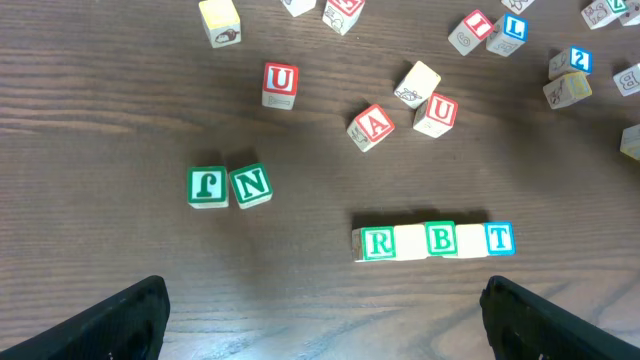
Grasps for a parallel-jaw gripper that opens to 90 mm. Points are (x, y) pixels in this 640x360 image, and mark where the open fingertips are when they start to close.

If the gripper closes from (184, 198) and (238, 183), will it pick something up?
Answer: No

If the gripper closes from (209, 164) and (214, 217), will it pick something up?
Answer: Yes

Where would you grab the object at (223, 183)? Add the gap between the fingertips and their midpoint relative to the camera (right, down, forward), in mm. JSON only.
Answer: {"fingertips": [[229, 161], [234, 221]], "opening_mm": 54, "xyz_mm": [-80, 9, 287]}

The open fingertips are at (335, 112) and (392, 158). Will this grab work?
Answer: Yes

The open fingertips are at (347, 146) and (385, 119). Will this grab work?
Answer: Yes

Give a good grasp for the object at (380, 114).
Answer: [[343, 106], [390, 157]]

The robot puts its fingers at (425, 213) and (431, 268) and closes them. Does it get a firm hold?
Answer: Yes

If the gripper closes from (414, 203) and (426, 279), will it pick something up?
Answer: Yes

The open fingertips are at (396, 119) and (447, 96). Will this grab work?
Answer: Yes

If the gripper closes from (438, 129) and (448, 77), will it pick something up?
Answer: No

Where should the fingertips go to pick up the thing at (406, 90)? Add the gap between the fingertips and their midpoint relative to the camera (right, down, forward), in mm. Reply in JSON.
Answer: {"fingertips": [[402, 70], [438, 142]], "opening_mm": 87, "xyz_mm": [103, -78, 343]}

